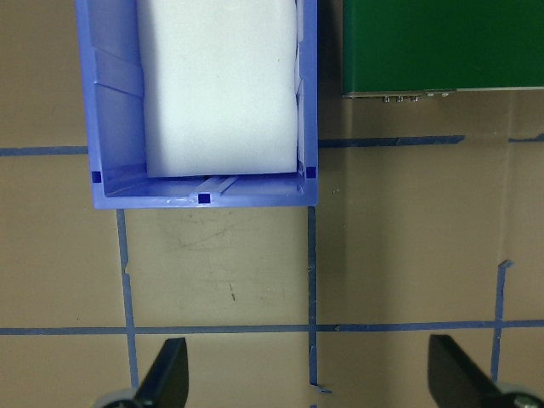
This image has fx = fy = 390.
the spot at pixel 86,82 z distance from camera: 34.2 cm
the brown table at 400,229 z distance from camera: 48.0 cm
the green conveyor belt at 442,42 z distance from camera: 38.5 cm
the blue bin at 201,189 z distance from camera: 36.5 cm
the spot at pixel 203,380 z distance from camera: 52.4 cm
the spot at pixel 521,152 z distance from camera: 45.9 cm
